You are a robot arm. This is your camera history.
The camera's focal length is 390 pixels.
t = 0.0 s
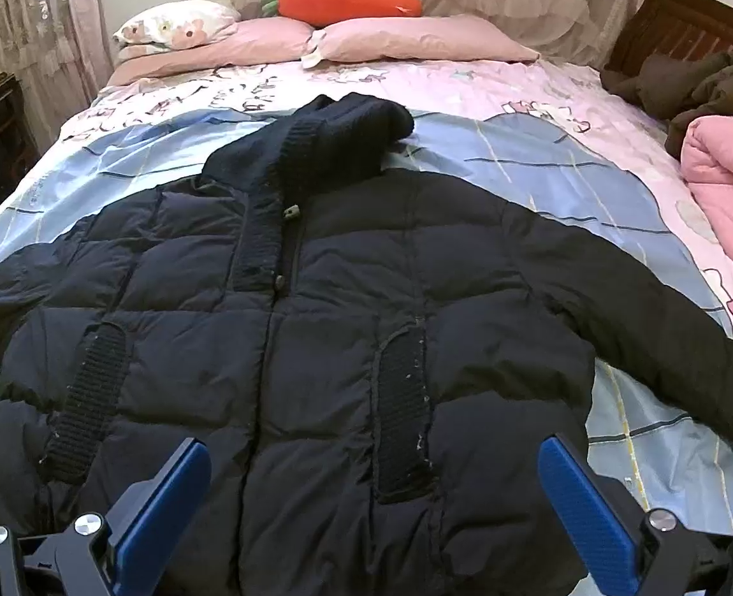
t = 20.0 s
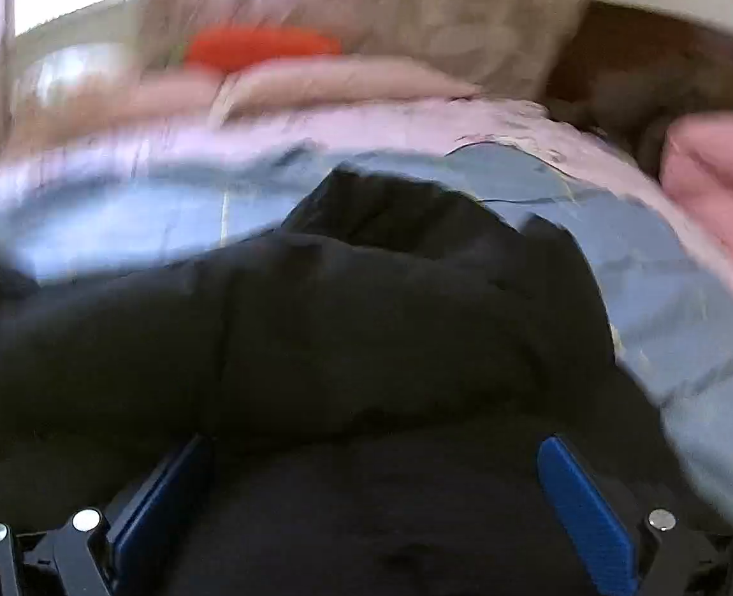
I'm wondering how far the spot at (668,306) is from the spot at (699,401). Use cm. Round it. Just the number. 12
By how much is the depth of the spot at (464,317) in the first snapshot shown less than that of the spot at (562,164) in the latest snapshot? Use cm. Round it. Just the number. 29
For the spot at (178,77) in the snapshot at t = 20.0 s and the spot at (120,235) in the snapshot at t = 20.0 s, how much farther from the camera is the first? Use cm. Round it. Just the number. 54
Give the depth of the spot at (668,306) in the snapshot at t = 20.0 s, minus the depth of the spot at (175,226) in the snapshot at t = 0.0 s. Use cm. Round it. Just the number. -14
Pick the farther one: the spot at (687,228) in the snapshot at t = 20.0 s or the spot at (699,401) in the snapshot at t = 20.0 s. spot at (687,228) in the snapshot at t = 20.0 s
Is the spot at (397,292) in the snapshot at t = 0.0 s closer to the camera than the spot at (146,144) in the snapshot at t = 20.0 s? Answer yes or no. yes
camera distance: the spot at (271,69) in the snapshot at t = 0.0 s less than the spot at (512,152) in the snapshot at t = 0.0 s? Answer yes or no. no
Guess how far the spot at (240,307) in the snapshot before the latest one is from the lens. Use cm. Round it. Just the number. 36
